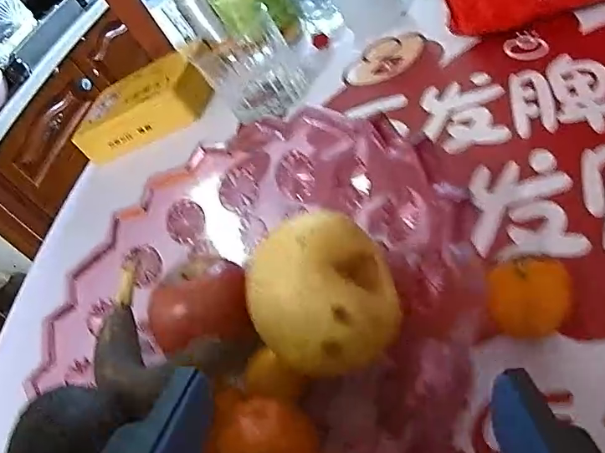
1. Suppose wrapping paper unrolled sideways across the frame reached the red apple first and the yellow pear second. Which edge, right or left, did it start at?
left
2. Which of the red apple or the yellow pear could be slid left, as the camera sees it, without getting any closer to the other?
the red apple
